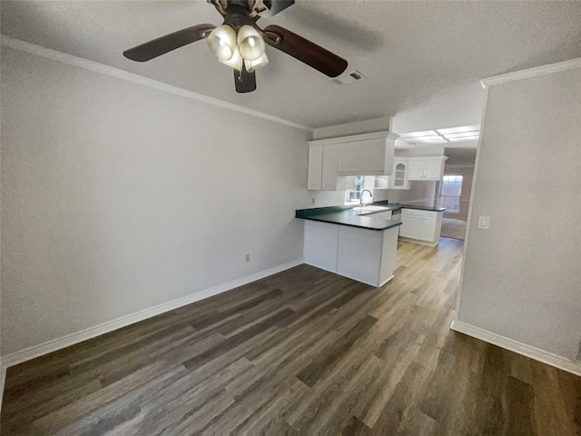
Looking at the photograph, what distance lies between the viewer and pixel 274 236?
371 cm

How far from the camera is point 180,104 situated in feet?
8.21

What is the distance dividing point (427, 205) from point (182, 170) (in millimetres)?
7027

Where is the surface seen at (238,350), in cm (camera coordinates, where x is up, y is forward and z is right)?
(-118, 208, -47)

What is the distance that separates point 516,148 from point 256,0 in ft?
7.79

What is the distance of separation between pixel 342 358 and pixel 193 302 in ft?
6.04

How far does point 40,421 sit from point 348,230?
3.47m

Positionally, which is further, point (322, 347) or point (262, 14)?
point (322, 347)

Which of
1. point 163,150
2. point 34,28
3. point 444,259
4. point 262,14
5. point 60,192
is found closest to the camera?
point 262,14

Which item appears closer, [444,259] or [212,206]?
[212,206]

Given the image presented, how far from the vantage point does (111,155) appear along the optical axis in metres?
2.12

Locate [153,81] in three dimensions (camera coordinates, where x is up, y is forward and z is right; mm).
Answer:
(1347, 2287, -1347)

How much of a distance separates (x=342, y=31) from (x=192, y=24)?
96 centimetres

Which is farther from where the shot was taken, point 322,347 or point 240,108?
point 240,108

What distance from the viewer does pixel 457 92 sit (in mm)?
2352

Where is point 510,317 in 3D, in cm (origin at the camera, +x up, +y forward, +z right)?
(-92, 214, 203)

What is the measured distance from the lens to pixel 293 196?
12.9 feet

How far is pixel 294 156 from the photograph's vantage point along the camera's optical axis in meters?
3.87

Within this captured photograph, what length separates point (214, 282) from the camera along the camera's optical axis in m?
3.03

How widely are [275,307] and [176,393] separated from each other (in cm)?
131

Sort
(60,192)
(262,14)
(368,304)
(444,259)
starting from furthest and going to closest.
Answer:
(444,259) → (368,304) → (60,192) → (262,14)

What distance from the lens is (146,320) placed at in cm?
246

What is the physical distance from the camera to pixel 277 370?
6.11ft
